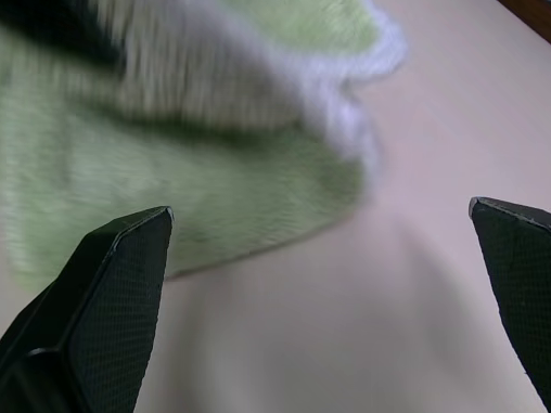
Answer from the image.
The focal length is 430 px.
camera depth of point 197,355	124 millimetres
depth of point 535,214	83 millimetres
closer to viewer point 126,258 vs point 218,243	point 126,258
